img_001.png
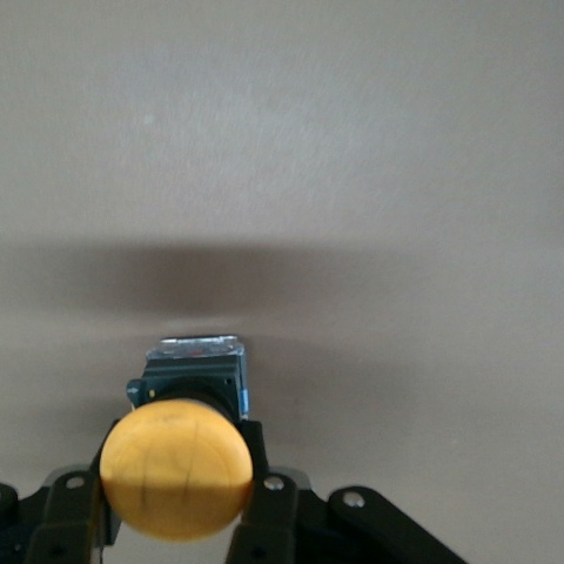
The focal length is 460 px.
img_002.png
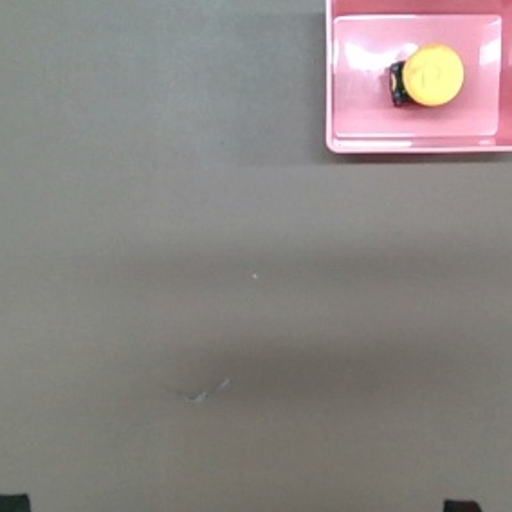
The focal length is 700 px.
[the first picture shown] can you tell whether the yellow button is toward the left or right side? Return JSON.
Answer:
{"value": "left"}
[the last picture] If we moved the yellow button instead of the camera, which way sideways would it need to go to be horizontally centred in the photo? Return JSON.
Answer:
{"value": "left"}
